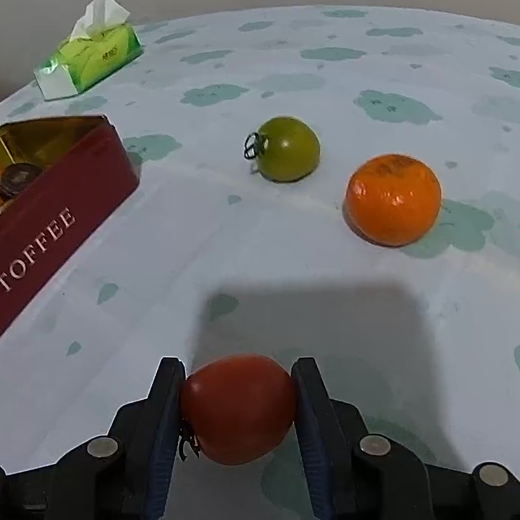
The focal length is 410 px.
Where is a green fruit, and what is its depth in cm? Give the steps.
Location: (285, 148)
Edge pixels: (261, 126), (308, 174)
Apparent size = √((308 − 261)² + (174 − 126)²) = 67 px
Real size ≈ 3.6 cm
Distance from the camera = focal length × real size ÷ apparent size = 410 × 3.6 ÷ 67 = 22.0 cm
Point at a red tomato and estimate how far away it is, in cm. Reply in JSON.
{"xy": [238, 402], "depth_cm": 10.2}
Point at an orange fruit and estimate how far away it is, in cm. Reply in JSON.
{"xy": [390, 195], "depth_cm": 15.4}
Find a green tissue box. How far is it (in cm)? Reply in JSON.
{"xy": [77, 65], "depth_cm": 44.7}
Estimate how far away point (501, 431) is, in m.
0.105
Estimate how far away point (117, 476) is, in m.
0.071
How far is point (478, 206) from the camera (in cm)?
17.5
